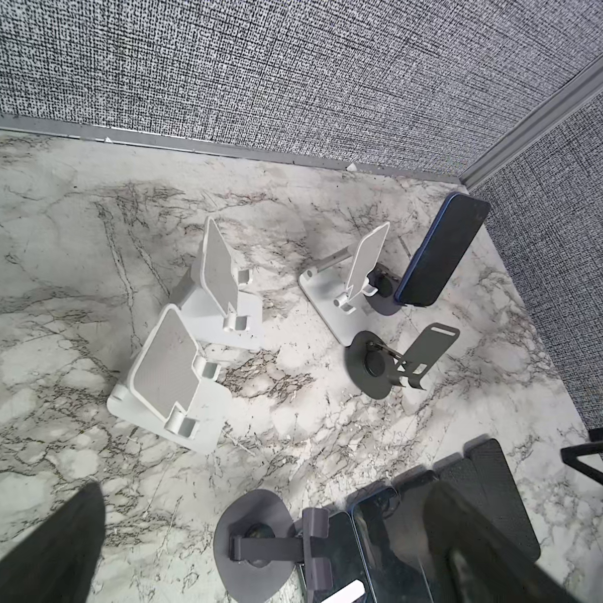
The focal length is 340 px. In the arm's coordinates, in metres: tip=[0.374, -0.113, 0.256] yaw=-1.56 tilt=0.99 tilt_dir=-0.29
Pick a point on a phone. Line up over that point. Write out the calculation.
Phone: pixel (440, 255)
Spot straight below the gripper: (144, 494)
Error right in the picture ≈ 0.321 m
Error up in the picture ≈ 0.256 m
Picture right, in the arm's axes = (cos(yaw), sin(yaw)) = (cos(-1.56), sin(-1.56)) = (0.011, -1.000)
Picture up, in the arm's axes = (-sin(yaw), cos(yaw)) = (1.000, 0.011)
Move = error right × picture right + error up × picture up = 0.321 × (0.011, -1.000) + 0.256 × (1.000, 0.011) = (0.260, -0.318) m
New position = tip + move = (0.374, -0.113) + (0.260, -0.318) = (0.634, -0.431) m
Distance to move = √(0.260² + (-0.318)²) = 0.411 m
Lined up already (within 0.02 m)? 0.411 ≥ 0.02, so no
